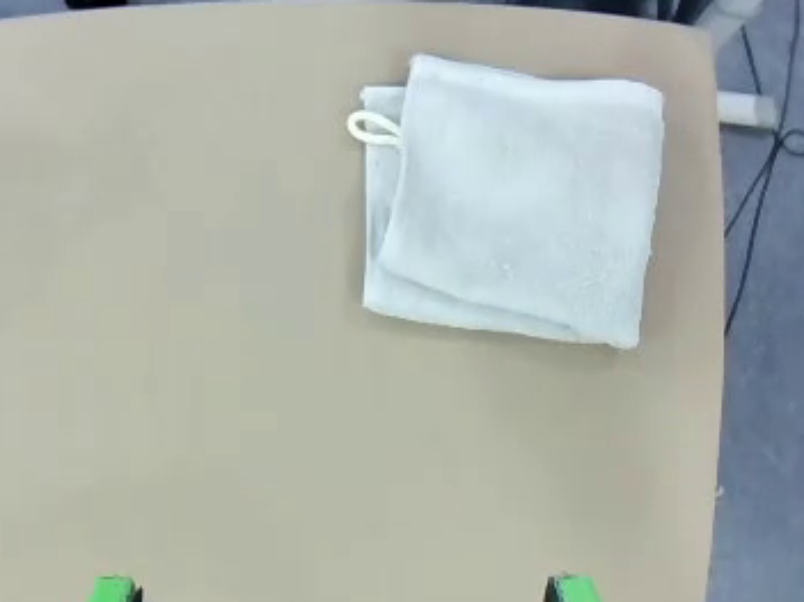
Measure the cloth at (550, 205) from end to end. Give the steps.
Physical size ≈ 18.7 cm
Opposite edges: (367, 182), (653, 219)
Size in pixels = √((653 - 367)² + (219 - 182)²) = 288 px
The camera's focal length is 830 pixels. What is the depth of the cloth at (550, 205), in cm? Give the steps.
Depth = focal length × physical size / size in pixels = 830 × 18.7 / 288 = 53.9 cm
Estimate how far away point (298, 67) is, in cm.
53.8
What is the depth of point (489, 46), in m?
0.528
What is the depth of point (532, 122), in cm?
49.7
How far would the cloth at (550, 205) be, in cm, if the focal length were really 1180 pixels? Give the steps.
Depth = focal length × physical size / size in pixels = 1180 × 18.7 / 288 = 76.6 cm
